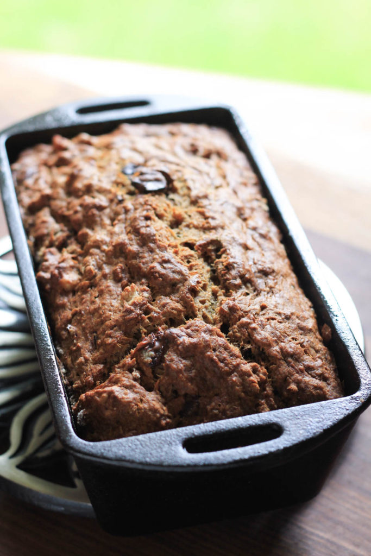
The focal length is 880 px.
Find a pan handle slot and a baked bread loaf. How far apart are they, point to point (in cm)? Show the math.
Pan handle slot: at (233, 438), depth ≈ 37.9 cm
Baked bread loaf: at (166, 281), depth ≈ 42.4 cm
Gap in the image plane ≈ 7.4 cm
Depth gap = 42.4 - 37.9 = 4.5 cm
Total distance = √(gap in the image plane² + depth gap²) = √(7.4² + 4.5²) = 8.7 cm
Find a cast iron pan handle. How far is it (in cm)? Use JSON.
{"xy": [232, 439], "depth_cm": 37.9}
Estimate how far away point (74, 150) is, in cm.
51.3
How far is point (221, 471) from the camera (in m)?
0.360
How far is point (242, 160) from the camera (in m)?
0.505
